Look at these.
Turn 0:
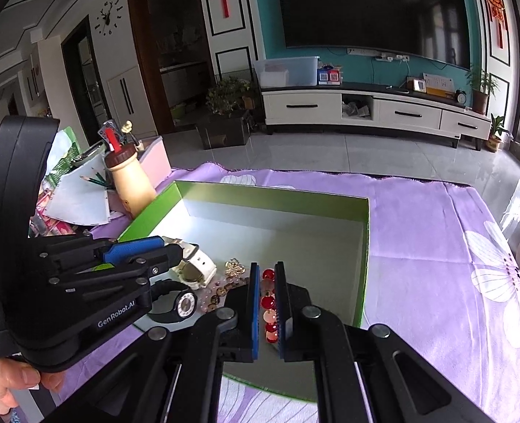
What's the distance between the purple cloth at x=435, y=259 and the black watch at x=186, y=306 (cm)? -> 31.5 cm.
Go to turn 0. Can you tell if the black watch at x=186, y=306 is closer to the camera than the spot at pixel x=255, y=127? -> Yes.
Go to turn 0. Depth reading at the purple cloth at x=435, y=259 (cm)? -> 22.4 cm.
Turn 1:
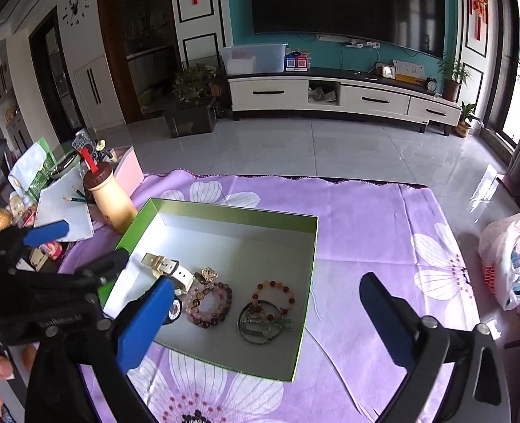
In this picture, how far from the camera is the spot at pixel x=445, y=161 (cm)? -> 124.0 cm.
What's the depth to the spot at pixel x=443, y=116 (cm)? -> 132.7 cm.
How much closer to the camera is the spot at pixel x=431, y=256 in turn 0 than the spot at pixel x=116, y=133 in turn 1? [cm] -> 186.4 cm.
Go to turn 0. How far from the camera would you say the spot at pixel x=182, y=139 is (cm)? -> 215.4 cm.
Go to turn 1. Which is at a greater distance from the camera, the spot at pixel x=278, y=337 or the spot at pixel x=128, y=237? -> The spot at pixel x=128, y=237.
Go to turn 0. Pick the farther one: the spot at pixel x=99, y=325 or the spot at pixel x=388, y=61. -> The spot at pixel x=388, y=61.
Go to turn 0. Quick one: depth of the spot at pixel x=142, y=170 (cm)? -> 35.8 cm.
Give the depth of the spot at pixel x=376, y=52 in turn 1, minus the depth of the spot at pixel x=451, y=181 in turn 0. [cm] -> 32.3 cm.
